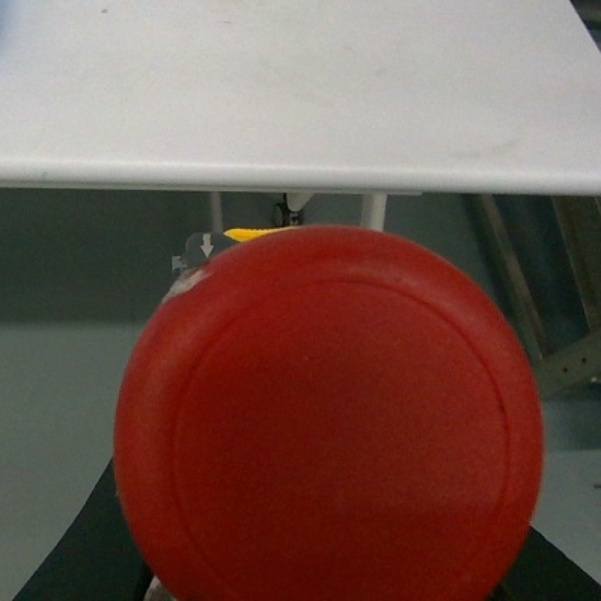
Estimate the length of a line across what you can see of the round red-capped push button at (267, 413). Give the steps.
True size ≈ 4.1 cm
Edge pixels: (116, 413), (539, 413)
Apparent size = 539 - 116 = 423 px
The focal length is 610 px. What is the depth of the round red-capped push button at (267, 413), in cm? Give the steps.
Depth = focal length × true size / apparent size = 610 × 4.1 / 423 = 5.9 cm
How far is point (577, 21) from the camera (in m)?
0.579
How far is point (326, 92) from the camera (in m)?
0.476
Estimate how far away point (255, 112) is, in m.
0.452
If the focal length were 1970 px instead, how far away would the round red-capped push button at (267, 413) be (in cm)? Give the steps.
Depth = focal length × true size / apparent size = 1970 × 4.1 / 423 = 19.1 cm
